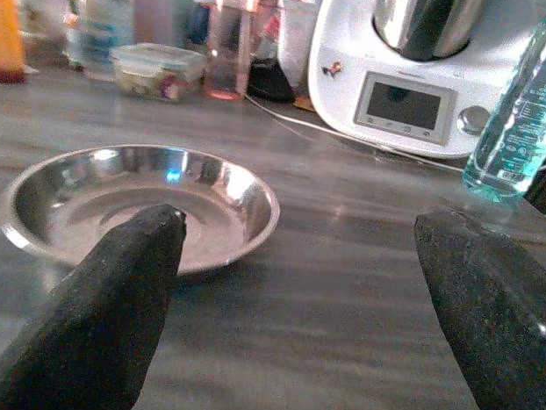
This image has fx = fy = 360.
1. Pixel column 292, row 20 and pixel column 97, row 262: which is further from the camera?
Pixel column 292, row 20, it's more distant.
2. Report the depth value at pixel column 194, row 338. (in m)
I'd say 0.168 meters.
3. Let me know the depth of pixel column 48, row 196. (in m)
0.211 meters from the camera.
